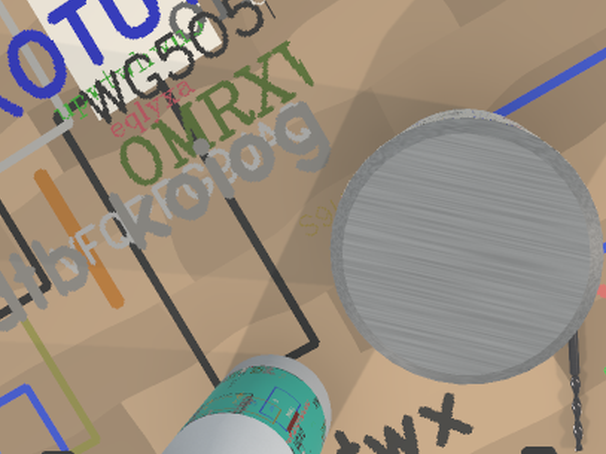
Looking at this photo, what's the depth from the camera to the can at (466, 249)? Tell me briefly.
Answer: I'd estimate 23.1cm.
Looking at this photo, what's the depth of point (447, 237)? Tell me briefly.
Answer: I'd estimate 23.1cm.
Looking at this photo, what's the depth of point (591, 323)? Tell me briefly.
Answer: I'd estimate 33.6cm.
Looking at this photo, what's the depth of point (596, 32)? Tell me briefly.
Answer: I'd estimate 31.9cm.
